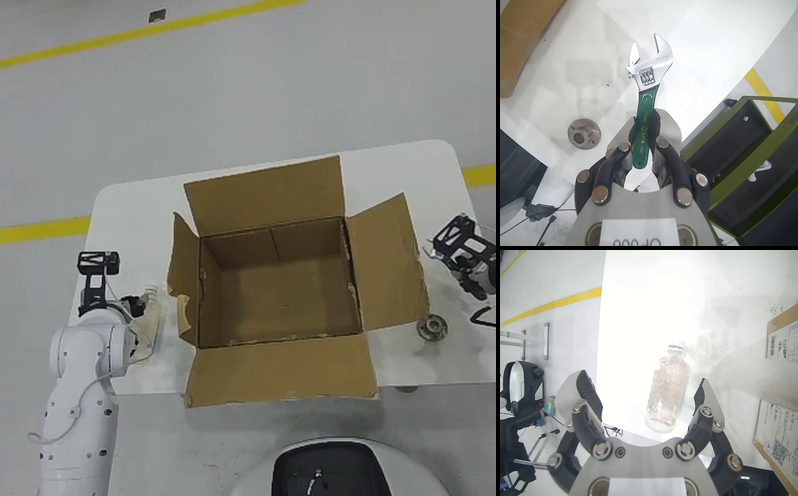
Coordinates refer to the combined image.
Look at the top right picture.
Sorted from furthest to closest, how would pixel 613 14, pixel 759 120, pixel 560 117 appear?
pixel 759 120, pixel 560 117, pixel 613 14

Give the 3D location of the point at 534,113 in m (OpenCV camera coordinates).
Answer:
(-0.198, -0.012, 0.195)

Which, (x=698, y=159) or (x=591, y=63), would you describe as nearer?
(x=591, y=63)

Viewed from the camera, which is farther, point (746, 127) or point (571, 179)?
point (746, 127)

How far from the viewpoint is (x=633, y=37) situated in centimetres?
16.8

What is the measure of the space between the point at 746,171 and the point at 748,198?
0.21 meters

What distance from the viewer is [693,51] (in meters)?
0.17

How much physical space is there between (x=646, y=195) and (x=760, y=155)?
1.983 feet

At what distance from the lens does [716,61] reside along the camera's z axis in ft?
0.58

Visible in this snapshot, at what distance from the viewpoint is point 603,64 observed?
6.96 inches

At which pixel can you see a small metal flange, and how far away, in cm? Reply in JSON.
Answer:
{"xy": [584, 137], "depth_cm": 18.1}

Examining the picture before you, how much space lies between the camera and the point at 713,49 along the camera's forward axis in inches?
6.79

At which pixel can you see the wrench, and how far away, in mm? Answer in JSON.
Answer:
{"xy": [645, 92], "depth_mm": 108}

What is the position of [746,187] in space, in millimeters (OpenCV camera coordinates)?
(471, 309, 472)

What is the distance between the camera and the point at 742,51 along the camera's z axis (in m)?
0.17

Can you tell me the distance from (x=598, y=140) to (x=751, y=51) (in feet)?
1.02

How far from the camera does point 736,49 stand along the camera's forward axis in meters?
0.17

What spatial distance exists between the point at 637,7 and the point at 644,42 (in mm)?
52

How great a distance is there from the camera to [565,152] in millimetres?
212
